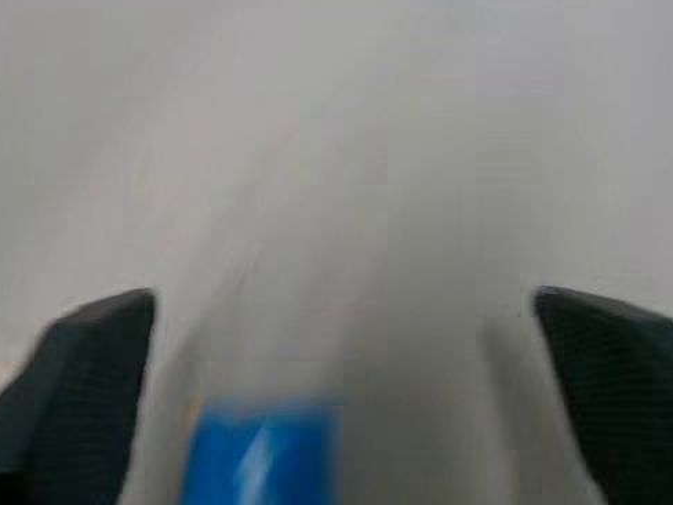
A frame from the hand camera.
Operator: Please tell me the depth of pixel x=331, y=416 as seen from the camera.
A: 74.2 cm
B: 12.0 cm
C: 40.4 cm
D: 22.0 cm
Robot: B
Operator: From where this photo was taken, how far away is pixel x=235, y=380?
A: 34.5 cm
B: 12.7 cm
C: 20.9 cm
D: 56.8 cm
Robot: B
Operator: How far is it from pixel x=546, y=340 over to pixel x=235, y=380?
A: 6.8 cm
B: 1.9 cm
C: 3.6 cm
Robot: A
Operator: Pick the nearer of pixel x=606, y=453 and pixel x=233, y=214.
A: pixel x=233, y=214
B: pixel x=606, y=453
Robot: B
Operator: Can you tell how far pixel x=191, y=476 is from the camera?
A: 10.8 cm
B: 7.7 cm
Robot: A
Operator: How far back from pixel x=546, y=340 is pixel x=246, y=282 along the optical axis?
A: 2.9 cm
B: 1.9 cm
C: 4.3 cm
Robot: C
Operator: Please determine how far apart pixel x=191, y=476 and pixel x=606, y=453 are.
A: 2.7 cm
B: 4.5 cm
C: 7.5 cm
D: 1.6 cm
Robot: C
